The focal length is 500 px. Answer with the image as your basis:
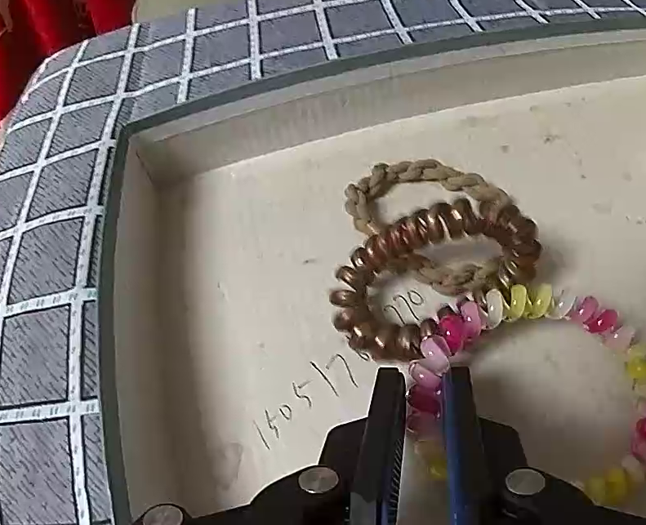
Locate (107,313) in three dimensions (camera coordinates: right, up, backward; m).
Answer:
(-0.061, -0.014, -0.132)

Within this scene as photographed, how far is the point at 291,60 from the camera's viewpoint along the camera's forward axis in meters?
0.243

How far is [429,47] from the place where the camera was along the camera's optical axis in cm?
17.8

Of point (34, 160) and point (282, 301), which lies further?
point (34, 160)

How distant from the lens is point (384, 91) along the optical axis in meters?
0.185

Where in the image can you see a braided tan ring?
[421,186]

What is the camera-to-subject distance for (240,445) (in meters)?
0.135

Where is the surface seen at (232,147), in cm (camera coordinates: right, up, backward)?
(-3.6, 4.4, -19.1)

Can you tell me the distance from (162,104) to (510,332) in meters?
0.199

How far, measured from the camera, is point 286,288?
0.161 meters

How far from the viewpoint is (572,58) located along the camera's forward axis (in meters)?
0.185

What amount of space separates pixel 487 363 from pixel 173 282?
0.347ft

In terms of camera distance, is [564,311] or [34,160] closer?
[564,311]

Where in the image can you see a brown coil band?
[429,276]

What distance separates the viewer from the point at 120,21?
0.607 metres

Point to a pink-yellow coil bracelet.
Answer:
(617, 358)

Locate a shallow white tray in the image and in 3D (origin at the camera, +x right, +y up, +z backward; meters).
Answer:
(274, 219), at (-0.017, 0.015, -0.177)

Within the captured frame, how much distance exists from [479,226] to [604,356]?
5.5cm

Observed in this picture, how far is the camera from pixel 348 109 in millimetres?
189

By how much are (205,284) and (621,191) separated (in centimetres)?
15.2

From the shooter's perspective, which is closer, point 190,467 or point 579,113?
point 190,467
